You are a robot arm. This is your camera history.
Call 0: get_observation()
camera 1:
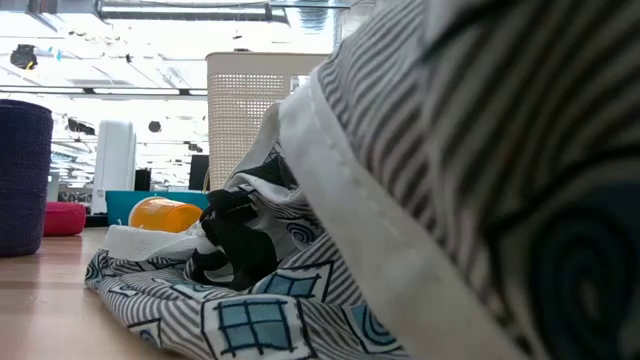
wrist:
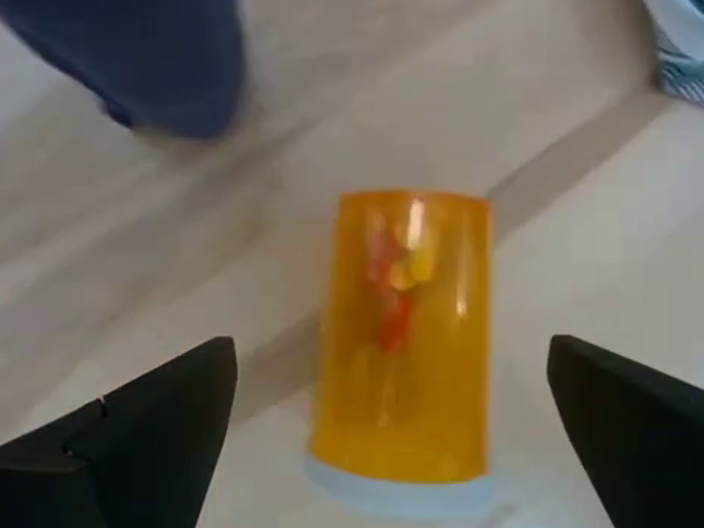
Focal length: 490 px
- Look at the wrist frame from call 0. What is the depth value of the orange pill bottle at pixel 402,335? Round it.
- Looking through the camera, the orange pill bottle at pixel 402,335 is about 0.13 meters away.
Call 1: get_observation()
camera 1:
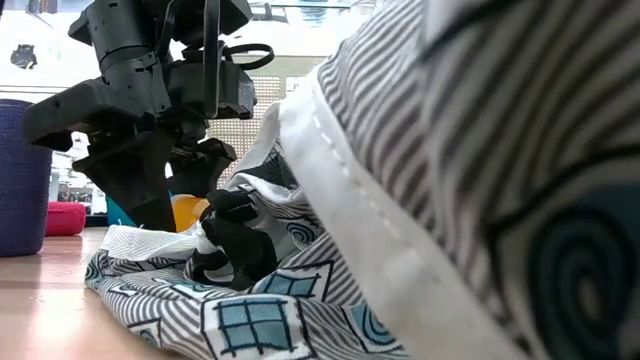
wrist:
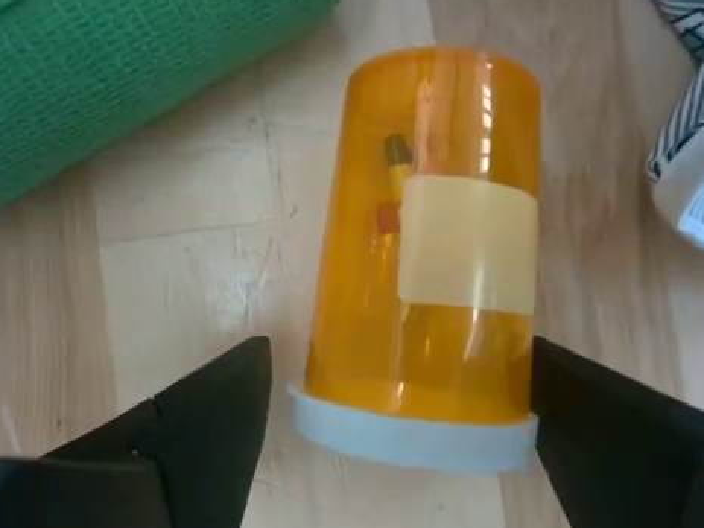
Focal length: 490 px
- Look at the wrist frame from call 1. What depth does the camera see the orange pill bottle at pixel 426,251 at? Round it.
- The camera's distance to the orange pill bottle at pixel 426,251 comes out to 0.08 meters.
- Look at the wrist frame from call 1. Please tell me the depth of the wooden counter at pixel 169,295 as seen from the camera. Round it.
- The wooden counter at pixel 169,295 lies at roughly 0.12 meters from the camera.
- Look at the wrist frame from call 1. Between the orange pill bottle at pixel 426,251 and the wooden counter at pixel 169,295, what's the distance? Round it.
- Straight-line distance, the orange pill bottle at pixel 426,251 to the wooden counter at pixel 169,295: 0.07 meters.
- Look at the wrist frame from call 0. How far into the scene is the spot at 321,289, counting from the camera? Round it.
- The spot at 321,289 appears at a camera distance of 0.14 meters.
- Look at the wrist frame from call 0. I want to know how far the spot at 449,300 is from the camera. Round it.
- The camera sees the spot at 449,300 at a depth of 0.13 meters.
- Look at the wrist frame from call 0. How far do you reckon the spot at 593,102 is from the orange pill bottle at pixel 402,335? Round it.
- The distance of the spot at 593,102 from the orange pill bottle at pixel 402,335 is about 0.09 meters.
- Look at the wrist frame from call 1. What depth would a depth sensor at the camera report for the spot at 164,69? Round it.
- The camera depth at the spot at 164,69 is 0.10 meters.
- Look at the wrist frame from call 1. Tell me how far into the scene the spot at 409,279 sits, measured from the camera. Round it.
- From the lens, the spot at 409,279 is about 0.08 meters away.
